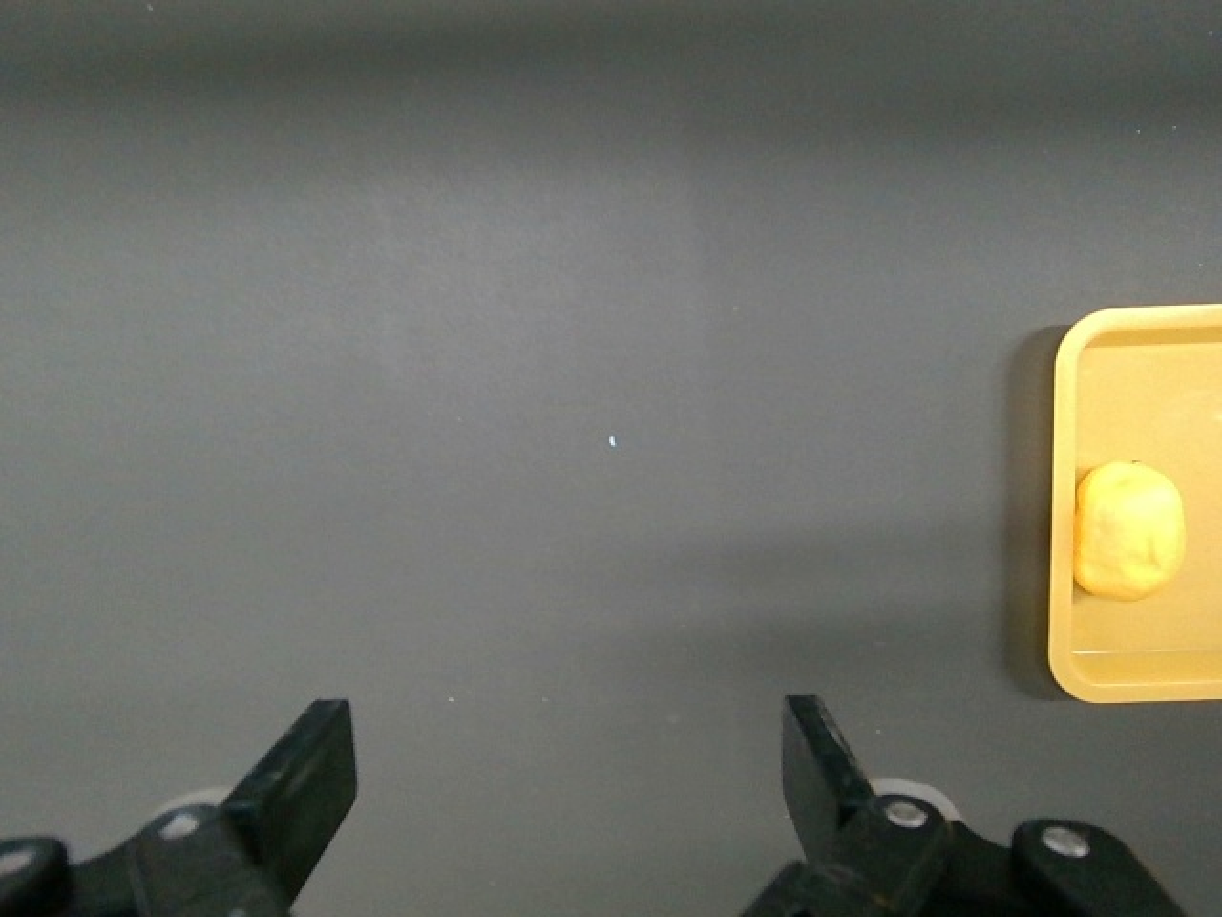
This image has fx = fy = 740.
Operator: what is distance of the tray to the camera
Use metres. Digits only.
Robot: 0.494
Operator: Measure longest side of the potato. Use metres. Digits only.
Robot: 0.088
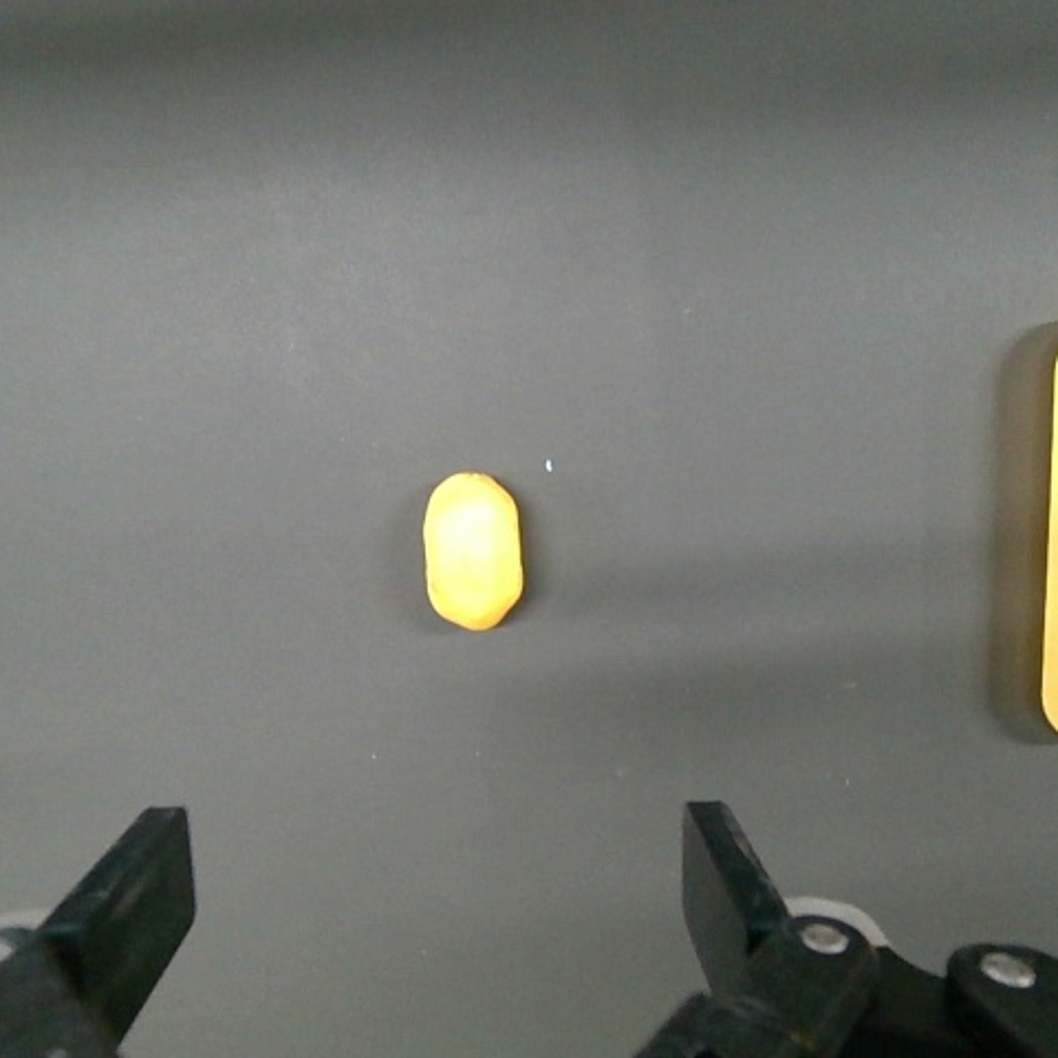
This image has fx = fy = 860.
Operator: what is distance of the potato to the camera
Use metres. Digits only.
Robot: 0.476
